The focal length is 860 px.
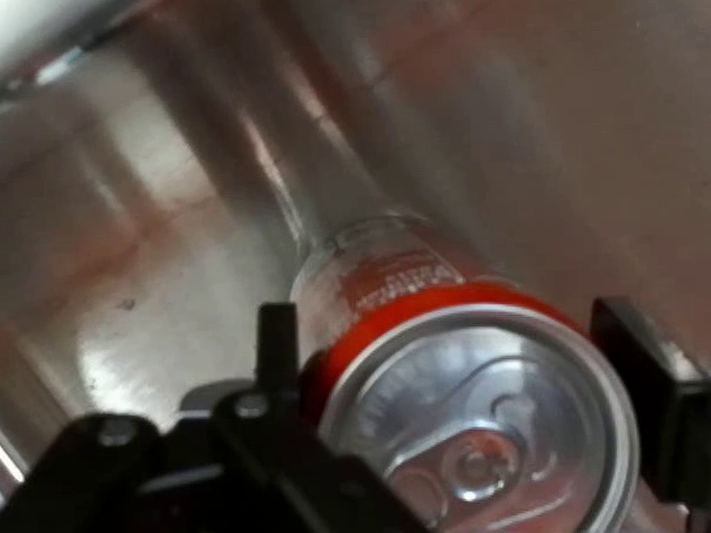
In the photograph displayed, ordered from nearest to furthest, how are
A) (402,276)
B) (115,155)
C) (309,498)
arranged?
(309,498) < (402,276) < (115,155)

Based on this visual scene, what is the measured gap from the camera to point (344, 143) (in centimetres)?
22.0

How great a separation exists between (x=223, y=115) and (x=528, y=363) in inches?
4.17

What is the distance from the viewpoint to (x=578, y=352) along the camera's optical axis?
0.476ft

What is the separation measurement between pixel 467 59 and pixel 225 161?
66 millimetres

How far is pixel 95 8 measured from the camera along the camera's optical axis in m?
0.108

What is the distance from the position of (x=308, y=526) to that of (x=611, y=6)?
17.2 centimetres

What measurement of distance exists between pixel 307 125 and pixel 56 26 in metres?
0.114

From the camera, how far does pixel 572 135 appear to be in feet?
0.740

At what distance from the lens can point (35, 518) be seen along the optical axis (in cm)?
9.7

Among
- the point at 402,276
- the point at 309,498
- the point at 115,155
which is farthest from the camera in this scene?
the point at 115,155

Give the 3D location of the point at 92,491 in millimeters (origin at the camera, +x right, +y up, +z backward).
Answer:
(-32, -27, -102)

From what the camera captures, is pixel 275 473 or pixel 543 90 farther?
pixel 543 90

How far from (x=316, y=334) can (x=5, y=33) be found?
7.8cm

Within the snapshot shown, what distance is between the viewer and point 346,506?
0.095 meters

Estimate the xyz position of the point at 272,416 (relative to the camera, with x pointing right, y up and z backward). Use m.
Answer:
(-0.012, -0.021, -0.122)

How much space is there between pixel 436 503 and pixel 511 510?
1.3 centimetres

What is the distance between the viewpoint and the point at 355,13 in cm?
21.4

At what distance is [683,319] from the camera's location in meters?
0.238

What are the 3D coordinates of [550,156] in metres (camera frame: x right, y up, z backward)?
(0.050, 0.028, -0.226)

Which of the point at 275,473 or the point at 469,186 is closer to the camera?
the point at 275,473

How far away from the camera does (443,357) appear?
14.3 centimetres

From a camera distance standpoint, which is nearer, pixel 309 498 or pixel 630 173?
pixel 309 498
